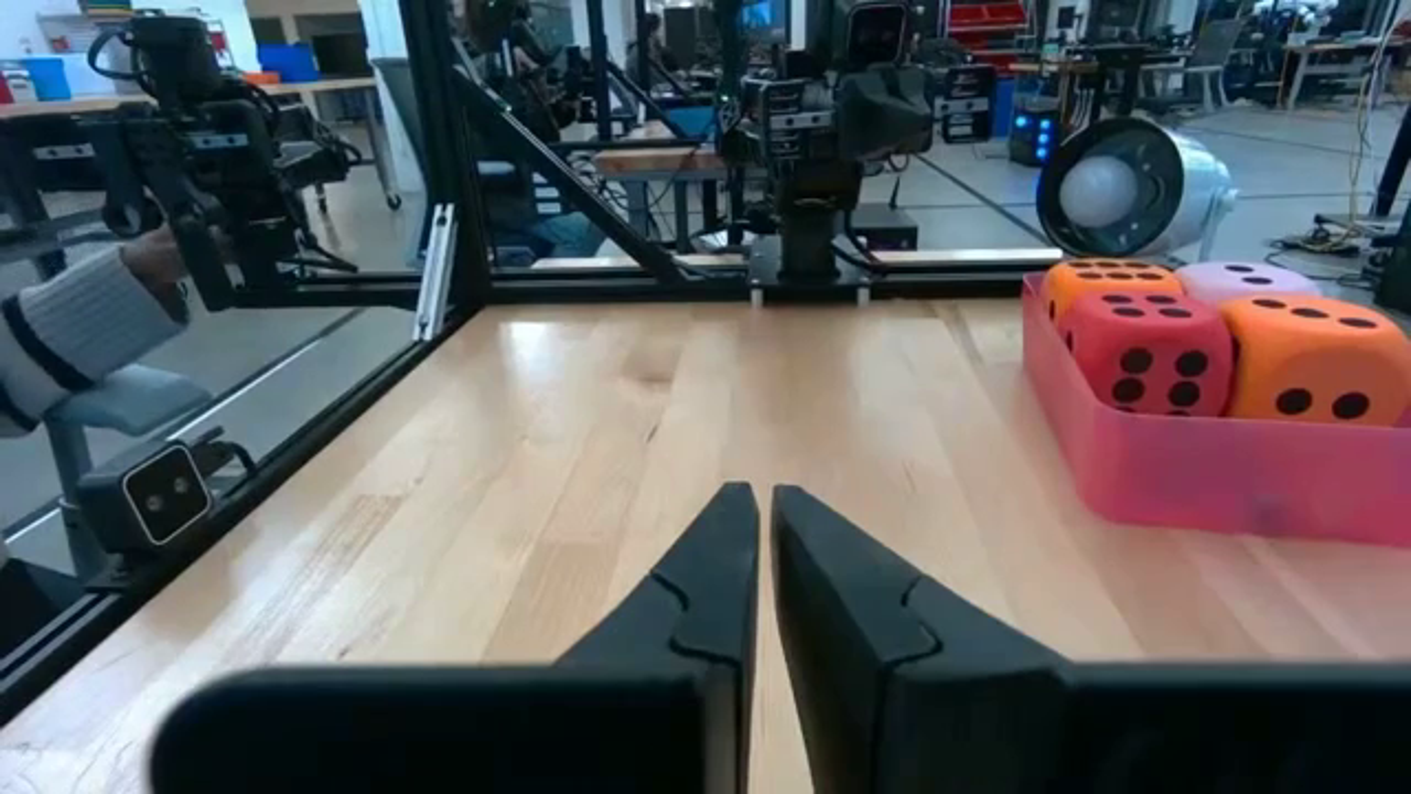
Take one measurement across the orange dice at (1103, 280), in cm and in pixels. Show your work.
Actual size ≈ 8.3 cm
Edges: (1040, 293), (1163, 269)
Size in the image = √((1163 − 1040)² + (293 − 269)²) = 125 px
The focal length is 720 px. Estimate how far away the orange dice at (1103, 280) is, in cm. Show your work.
Depth = focal length × actual size / size in the image = 720 × 8.3 / 125 = 47.8 cm
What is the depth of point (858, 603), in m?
0.07
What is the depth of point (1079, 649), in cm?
29.7
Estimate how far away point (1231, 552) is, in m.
0.35
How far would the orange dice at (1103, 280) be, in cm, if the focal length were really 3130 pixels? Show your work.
Depth = focal length × actual size / size in the image = 3130 × 8.3 / 125 = 207.8 cm
